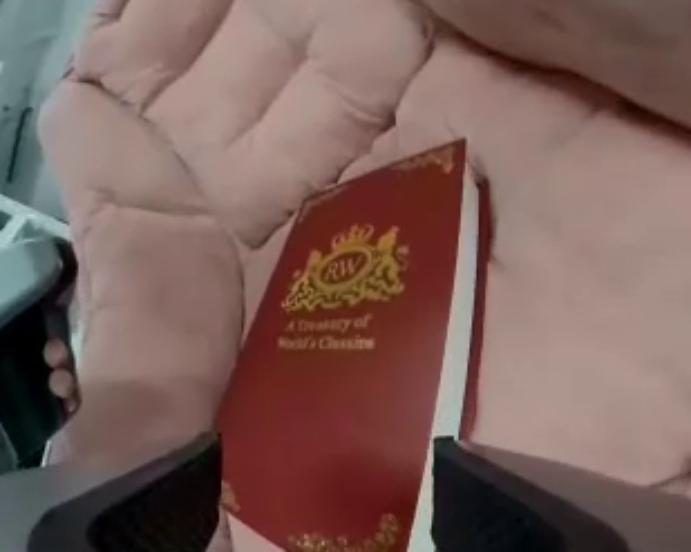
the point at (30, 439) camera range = 12.4 centimetres
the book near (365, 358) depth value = 18.0 centimetres
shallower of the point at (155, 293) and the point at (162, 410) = the point at (162, 410)
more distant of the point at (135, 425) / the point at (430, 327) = the point at (135, 425)
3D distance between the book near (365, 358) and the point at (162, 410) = 19.8 centimetres
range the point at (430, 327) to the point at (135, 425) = 25.2 centimetres
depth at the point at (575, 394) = 14.0 centimetres
